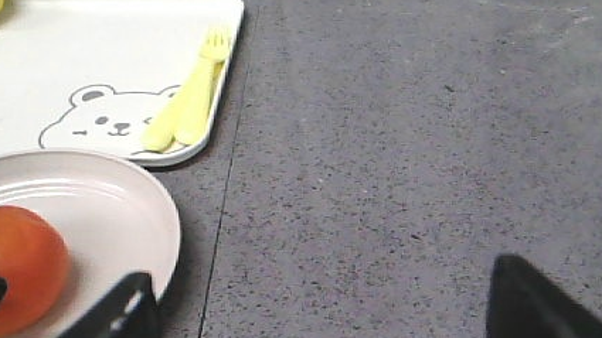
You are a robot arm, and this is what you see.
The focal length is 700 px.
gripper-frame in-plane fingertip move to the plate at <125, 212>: 5.0 in to the left, 5.4 in down
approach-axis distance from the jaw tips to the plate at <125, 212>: 11.7 in
